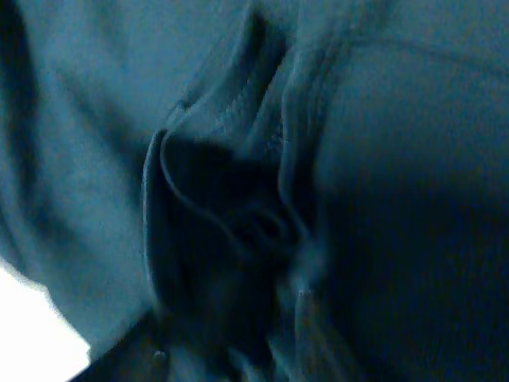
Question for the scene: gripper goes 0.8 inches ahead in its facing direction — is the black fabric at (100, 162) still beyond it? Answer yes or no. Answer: Yes
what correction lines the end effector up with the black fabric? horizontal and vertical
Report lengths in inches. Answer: Correction is 2.1 inches left and 1.0 inches up.
